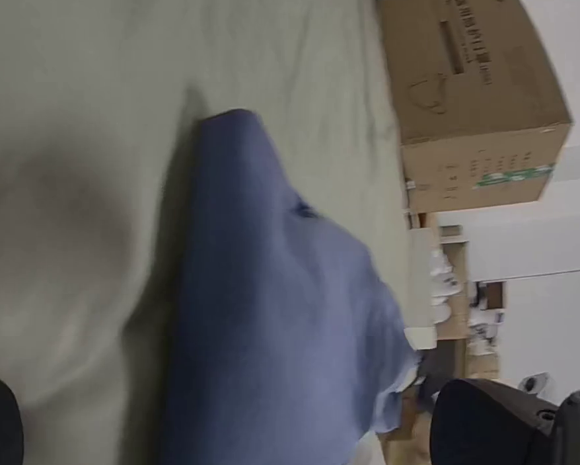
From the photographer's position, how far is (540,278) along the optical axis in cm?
268.8

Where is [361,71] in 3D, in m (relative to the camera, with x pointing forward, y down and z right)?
(0.518, -0.234, 0.111)

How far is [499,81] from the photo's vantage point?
2.941 feet

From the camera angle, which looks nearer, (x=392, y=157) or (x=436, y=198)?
(x=392, y=157)

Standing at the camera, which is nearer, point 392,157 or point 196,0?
point 196,0

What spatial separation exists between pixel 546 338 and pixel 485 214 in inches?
44.49

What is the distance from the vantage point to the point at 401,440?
4.305 feet

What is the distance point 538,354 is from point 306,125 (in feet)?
10.532

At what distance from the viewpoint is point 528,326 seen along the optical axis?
2631 mm

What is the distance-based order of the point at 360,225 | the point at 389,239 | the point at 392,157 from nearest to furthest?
the point at 360,225 < the point at 389,239 < the point at 392,157

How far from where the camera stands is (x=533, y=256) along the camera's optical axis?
2.742 m

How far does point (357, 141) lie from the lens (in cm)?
41.7

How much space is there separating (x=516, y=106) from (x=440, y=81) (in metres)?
0.230

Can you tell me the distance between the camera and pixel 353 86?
1.431ft

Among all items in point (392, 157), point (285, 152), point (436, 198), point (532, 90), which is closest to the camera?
point (285, 152)

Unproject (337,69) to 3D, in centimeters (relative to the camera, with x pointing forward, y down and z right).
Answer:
(37.2, -16.9, 5.4)

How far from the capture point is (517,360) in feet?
8.488

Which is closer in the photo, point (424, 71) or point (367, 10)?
point (367, 10)

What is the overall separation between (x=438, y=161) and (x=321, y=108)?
84.3 centimetres

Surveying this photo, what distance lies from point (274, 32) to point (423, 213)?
51.54 inches

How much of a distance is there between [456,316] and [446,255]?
325mm

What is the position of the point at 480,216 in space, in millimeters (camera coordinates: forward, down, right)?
(2838, -109, 1555)

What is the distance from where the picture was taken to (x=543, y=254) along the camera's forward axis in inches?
106.61
